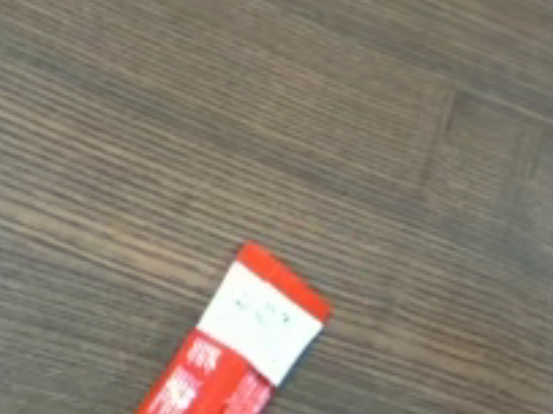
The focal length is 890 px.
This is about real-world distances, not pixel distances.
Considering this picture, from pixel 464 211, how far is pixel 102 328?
5.08 inches

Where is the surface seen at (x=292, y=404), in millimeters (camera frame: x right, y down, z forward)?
(4, 62, 279)

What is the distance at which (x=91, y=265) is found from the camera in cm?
26.1

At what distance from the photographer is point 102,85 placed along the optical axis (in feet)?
0.875

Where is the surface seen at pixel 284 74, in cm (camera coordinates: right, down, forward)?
(0.2, -4.3, 28.9)

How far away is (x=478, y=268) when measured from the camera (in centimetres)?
30.7

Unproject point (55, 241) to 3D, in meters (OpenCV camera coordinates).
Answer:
(-0.066, 0.010, 0.258)

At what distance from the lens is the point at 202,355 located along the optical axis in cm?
26.1

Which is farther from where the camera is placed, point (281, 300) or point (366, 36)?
point (366, 36)

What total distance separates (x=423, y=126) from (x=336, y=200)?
4.2cm

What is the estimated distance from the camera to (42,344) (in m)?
0.254

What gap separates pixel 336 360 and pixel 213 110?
0.089 metres

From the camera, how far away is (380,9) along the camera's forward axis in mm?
303

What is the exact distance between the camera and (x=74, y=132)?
0.262m

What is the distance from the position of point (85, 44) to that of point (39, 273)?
0.071 metres

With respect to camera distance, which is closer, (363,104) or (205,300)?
(205,300)

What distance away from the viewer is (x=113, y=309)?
0.262 meters

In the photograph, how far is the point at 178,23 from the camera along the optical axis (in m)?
0.277

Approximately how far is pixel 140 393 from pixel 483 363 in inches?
4.61

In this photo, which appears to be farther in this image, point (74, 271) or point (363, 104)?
point (363, 104)

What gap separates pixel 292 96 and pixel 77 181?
0.076 m
